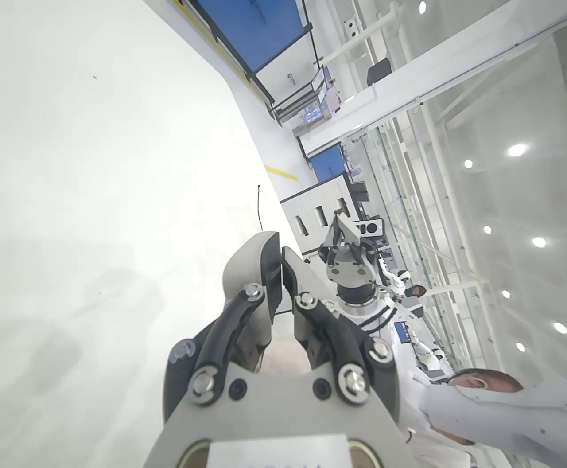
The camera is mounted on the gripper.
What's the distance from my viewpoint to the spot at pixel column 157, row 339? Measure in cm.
18.5 centimeters

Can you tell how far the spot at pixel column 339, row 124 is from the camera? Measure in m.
2.816 meters

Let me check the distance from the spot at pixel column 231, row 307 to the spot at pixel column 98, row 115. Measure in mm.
250 millimeters

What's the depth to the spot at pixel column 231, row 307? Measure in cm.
8.3 centimeters

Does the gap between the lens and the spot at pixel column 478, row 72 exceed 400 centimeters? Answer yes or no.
no

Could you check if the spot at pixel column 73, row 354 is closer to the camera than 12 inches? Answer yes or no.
yes

